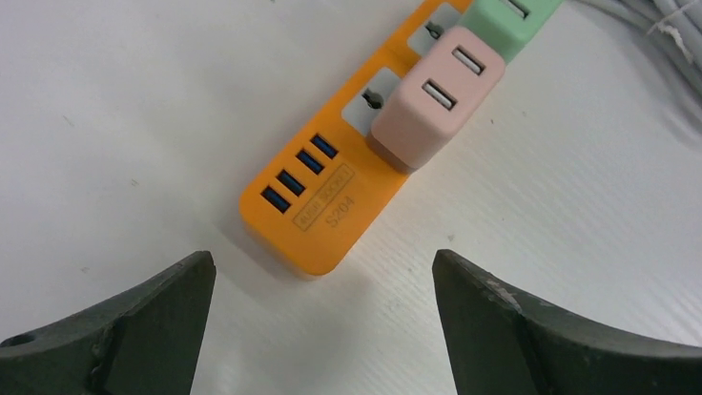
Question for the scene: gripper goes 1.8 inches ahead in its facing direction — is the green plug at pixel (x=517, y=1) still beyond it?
Yes.
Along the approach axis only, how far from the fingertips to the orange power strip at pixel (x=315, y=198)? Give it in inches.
1.2
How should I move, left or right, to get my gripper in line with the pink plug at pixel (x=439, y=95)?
right
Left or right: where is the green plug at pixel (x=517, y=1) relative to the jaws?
right
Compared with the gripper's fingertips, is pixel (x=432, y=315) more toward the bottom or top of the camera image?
Bottom.
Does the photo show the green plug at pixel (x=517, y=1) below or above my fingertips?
Above.
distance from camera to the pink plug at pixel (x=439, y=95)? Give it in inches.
5.4
